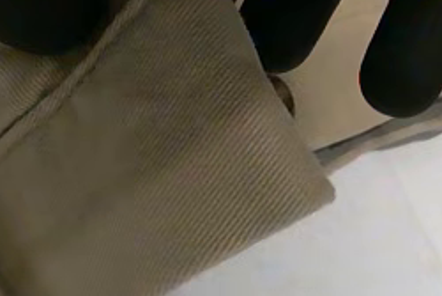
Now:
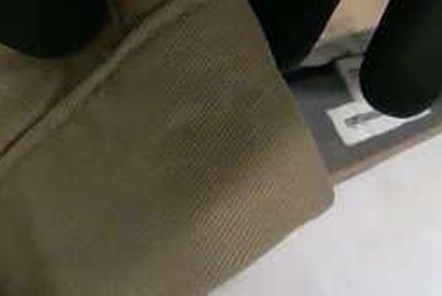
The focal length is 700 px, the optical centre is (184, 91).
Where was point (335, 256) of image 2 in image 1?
[441, 198]
